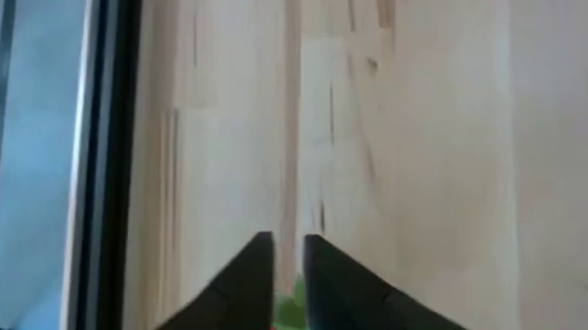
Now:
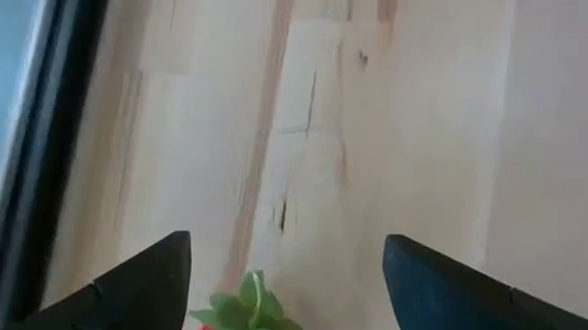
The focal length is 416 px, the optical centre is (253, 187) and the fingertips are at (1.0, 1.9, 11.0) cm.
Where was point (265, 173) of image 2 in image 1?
[299, 184]
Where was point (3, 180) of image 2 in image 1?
[74, 223]
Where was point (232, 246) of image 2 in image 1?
[280, 252]
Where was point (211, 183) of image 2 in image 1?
[253, 199]
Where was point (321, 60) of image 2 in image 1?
[334, 73]
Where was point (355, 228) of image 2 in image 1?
[389, 225]
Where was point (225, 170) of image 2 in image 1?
[263, 186]
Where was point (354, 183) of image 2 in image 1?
[383, 183]
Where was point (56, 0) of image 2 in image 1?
[97, 45]
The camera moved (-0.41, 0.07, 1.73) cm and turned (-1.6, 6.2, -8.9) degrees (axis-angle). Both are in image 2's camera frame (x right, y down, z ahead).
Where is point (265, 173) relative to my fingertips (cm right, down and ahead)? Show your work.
Same point in image 1: (299, 184)
Lens distortion: small
Corrected for the turn = (299, 184) rotated by (1.6, -6.2, 8.9) degrees = (255, 176)
Shift in x = 255 - 265 = -10 px
Pixels from centre = 255 - 253 = 2 px
Depth = (focal length · move right - pixels from centre · move ahead) / shift = (416 · (-0.41) - 2 · 1.73) / (-10) = (-170.56 - 3.46) / (-10) = -174.02 / (-10) = 17.4 cm
Right of the camera = (x - centre x) · depth / focal length = (265 - 253) · 17.4 / 416 = 0.5 cm
Down from the camera = (y - centre y) · depth / focal length = (173 - 187) · 17.4 / 416 = -0.6 cm
Offset = (right, down, depth) - fingertips = (0.5, -0.6, 17.4) - (1.0, 1.9, 11.0) = (-0.5, -2.5, 6.4) cm
Between the fingers? no
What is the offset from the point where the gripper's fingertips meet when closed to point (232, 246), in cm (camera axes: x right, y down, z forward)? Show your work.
Same point in image 1: (280, 252)
Lens distortion: small
Corrected for the turn = (280, 252) rotated by (1.6, -6.2, 8.9) degrees = (226, 240)
Shift in x = 226 - 232 = -6 px, too small to triangulate
Depth by eye ≈ 17.3 cm
Right of the camera = (x - centre x) · depth / focal length = (232 - 253) · 17.3 / 416 = -0.9 cm
Down from the camera = (y - centre y) · depth / focal length = (246 - 187) · 17.3 / 416 = 2.5 cm
Offset = (right, down, depth) - fingertips = (-0.9, 2.5, 17.3) - (1.0, 1.9, 11.0) = (-1.9, 0.6, 6.3) cm
Between the fingers? no
